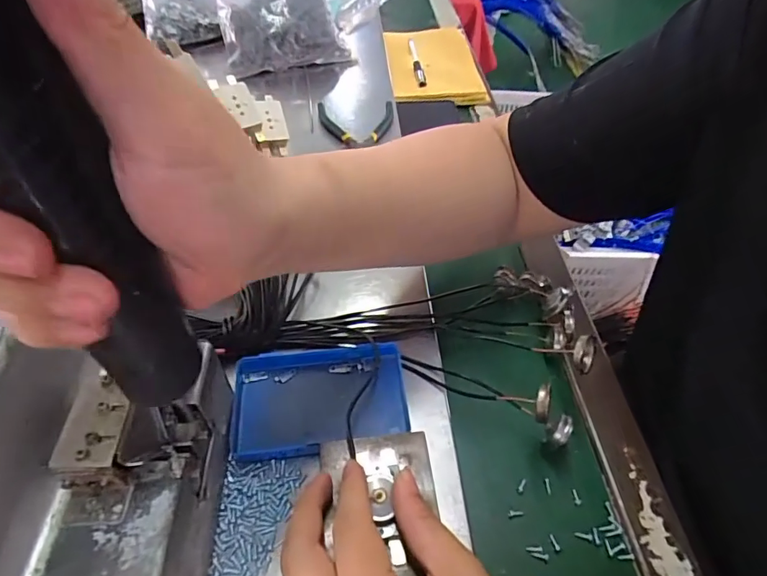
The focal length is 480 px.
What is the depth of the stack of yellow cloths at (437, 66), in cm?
68.8
